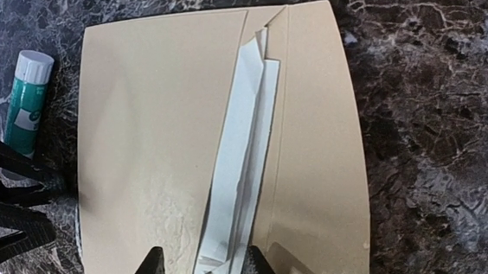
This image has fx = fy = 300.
<question>Would the envelope be cut away before the middle if you cropped the photo bit by bit from its right side?</question>
<answer>No.</answer>
<question>If the left and right halves of the photo were swapped, would the envelope end up in the left half?</question>
<answer>No.</answer>
